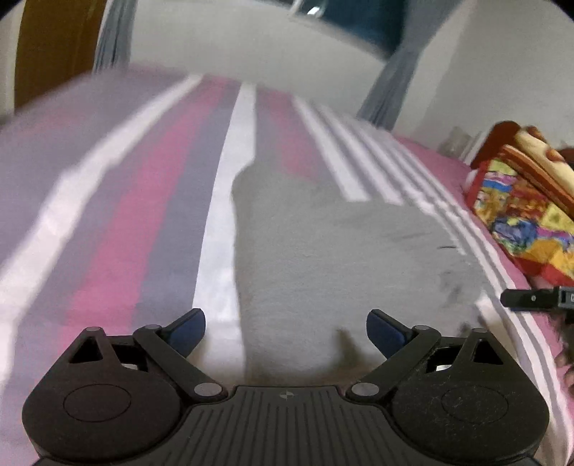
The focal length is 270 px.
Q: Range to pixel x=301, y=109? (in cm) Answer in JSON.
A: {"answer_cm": 80.8}
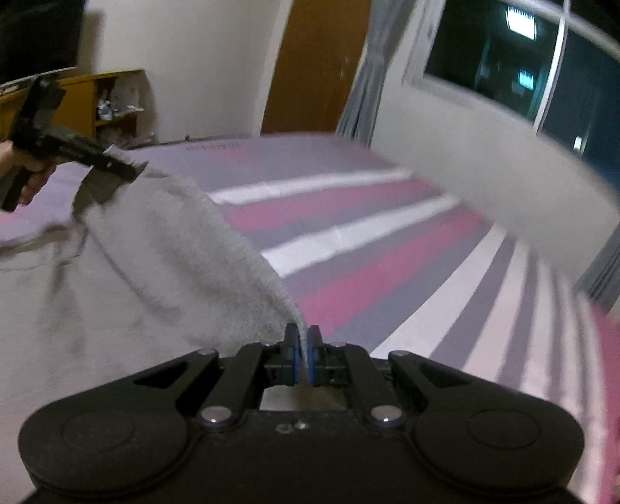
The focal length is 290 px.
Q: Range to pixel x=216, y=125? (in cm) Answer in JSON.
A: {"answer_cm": 204.0}
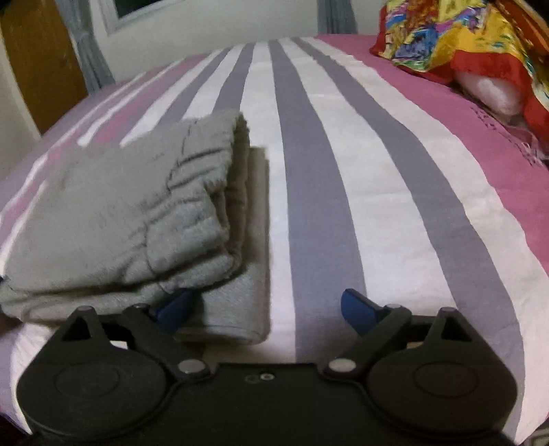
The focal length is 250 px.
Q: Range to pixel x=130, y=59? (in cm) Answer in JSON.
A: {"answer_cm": 134.1}
